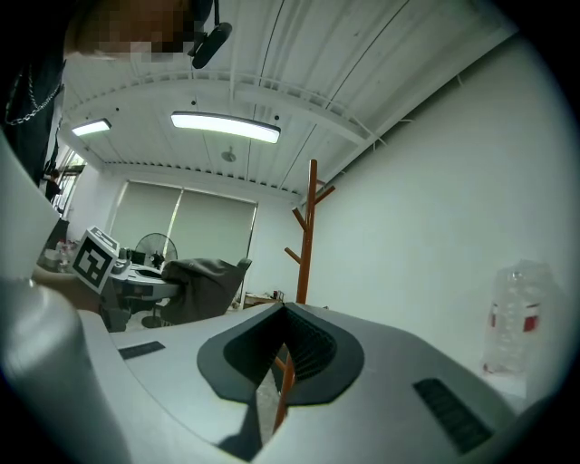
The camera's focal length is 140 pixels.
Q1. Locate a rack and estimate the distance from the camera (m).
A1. (308, 235), 0.5 m

